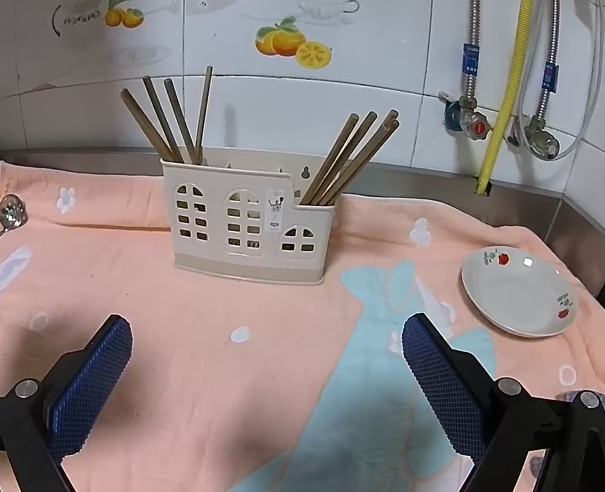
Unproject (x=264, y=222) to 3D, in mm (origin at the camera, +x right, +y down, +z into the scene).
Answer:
(-41, -25, 362)

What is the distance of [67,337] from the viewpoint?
11.15 inches

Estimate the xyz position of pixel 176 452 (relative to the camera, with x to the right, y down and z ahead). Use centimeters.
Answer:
(-9.4, 16.5, 21.7)

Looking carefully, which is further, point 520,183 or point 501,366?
point 520,183

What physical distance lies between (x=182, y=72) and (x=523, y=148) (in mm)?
529

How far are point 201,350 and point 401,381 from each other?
0.196 meters

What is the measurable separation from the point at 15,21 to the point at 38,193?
31.9cm

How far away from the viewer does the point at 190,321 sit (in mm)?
339

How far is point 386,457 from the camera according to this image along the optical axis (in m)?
0.233

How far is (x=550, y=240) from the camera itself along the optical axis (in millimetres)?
491

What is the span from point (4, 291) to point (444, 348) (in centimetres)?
48.1

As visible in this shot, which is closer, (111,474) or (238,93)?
(111,474)

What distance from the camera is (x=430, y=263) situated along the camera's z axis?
466 millimetres

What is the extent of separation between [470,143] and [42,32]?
0.693m

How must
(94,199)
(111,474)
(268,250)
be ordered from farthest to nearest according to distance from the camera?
(94,199) → (268,250) → (111,474)

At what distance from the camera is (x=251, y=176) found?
32.9 cm

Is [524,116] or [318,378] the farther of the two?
[524,116]

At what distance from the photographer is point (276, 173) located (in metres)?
0.327

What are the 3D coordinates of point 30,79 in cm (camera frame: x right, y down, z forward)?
(-44.8, -27.5, 37.2)

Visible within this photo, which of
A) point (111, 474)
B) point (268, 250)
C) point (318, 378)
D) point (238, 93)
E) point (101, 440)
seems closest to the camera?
point (111, 474)

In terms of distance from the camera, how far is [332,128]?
17.33 inches

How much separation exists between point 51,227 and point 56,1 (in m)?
0.377

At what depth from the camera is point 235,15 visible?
352mm
